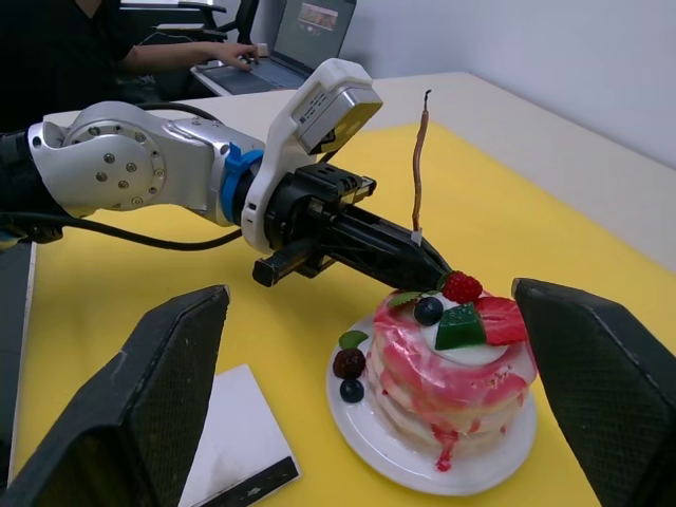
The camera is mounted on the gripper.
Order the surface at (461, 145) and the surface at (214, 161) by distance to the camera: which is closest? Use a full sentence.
In the depth comparison of the surface at (461, 145) and the surface at (214, 161), the closer one is the surface at (214, 161).
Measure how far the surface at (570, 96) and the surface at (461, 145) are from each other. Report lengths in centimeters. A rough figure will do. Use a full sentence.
Taking depth into account, the surface at (570, 96) and the surface at (461, 145) are 30 cm apart.
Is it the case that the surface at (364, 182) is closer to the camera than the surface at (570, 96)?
Yes.
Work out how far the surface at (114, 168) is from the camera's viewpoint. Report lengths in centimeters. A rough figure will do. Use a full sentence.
The z-distance from the camera to the surface at (114, 168) is 24 cm.
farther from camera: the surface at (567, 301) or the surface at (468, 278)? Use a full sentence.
Between the surface at (567, 301) and the surface at (468, 278), the object deeper in the scene is the surface at (468, 278).
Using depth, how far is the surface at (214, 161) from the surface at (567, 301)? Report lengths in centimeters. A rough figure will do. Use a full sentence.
The real-world distance between the surface at (214, 161) and the surface at (567, 301) is approximately 22 cm.
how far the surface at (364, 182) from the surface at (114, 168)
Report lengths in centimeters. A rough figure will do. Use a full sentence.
The distance of the surface at (364, 182) from the surface at (114, 168) is about 15 cm.
